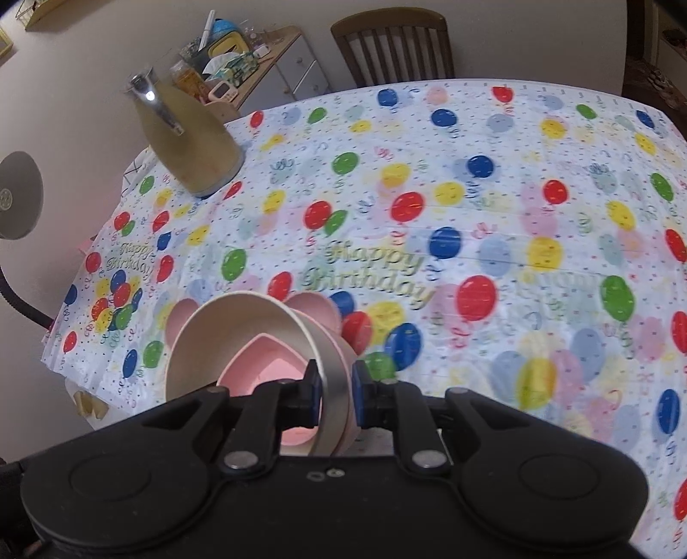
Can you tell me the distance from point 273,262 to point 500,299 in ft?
0.942

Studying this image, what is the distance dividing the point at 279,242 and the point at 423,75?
997 millimetres

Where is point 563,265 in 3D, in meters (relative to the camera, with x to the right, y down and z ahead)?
(0.245, -0.028, 0.281)

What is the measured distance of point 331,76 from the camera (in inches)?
44.59

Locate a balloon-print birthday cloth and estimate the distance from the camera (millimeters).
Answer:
[494,241], 324 millimeters

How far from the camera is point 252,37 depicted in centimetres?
88.9

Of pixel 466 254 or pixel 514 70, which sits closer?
pixel 466 254

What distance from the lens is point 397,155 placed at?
0.436 metres

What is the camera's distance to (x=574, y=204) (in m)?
0.302

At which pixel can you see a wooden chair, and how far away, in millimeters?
(393,47), 929 millimeters

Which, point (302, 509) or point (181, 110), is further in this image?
point (181, 110)

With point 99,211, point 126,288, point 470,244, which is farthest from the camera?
point 99,211

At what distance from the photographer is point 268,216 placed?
475 millimetres

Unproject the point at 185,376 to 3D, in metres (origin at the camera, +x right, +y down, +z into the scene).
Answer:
(-0.091, 0.050, 0.173)

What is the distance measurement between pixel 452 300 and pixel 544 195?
0.191 metres

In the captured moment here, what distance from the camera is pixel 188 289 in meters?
0.452

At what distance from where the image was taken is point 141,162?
65.5 cm

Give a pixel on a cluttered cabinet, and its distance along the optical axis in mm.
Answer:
(241,56), 752 mm

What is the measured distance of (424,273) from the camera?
13.42 inches

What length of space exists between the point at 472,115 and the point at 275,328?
46.9 cm
